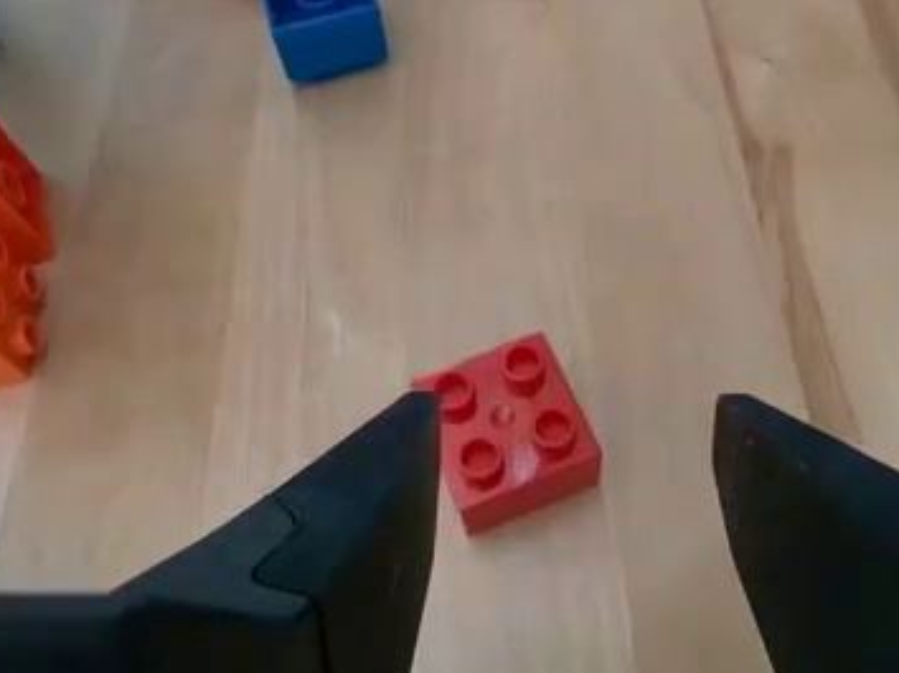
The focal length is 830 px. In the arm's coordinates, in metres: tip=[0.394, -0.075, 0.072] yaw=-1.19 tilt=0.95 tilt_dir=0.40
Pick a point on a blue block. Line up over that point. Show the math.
Blue block: at (323, 11)
Spot straight below the gripper: (565, 594)
Offset right in the image: about -0.064 m
Offset up in the image: about 0.159 m
Image right, in the arm's axes = (cos(yaw), sin(yaw)) = (cos(-1.19), sin(-1.19)) = (0.372, -0.928)
Image up, in the arm's axes = (-sin(yaw), cos(yaw)) = (0.928, 0.372)
Move = offset right * image right + offset up * image up = -0.064 * (0.372, -0.928) + 0.159 * (0.928, 0.372) = (0.124, 0.119) m
Target = tip + move = (0.394, -0.075) + (0.124, 0.119) = (0.518, 0.044) m
Distance to move = sqrt(0.124^2 + 0.119^2) = 0.172 m
Lined up to begin with (within 0.02 m)? 0.172 >= 0.02, so no
